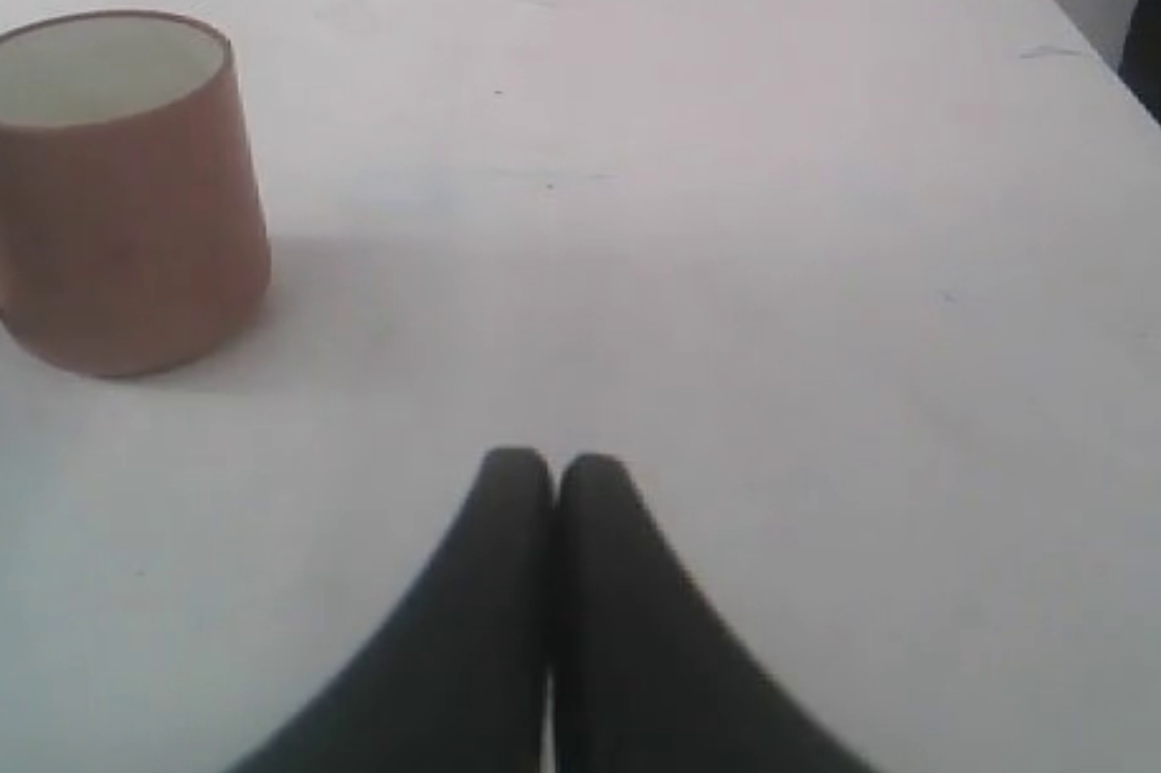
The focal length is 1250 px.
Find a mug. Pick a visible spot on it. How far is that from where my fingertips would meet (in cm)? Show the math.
Where the fingertips would meet: at (546, 545), depth ≈ 12.0 cm
Mug: at (102, 153), depth ≈ 34.7 cm
Ahead = object depth - fingertip depth = 34.7 - 12.0 = 22.7 cm
Right of the fingertips ≈ -12.4 cm
Down from the fingertips ≈ -4.9 cm
Straight-line distance = √(ahead² + right² + down²) = √(22.7² + (-12.4)² + (-4.9)²) = 26.3 cm
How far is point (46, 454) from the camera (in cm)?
36.3
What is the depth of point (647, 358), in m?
0.40
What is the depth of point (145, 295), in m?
0.38
